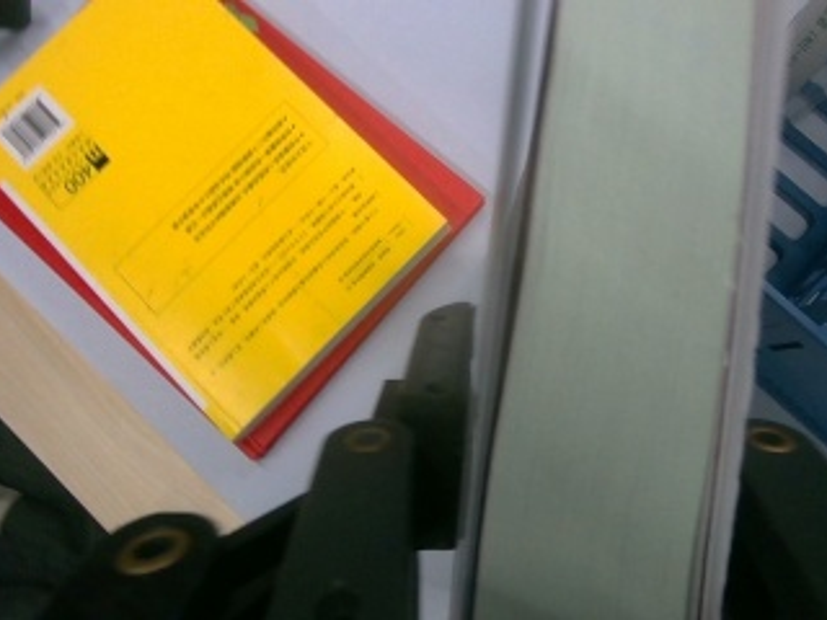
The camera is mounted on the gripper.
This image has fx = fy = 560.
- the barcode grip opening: 34 mm
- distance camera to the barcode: 283 mm
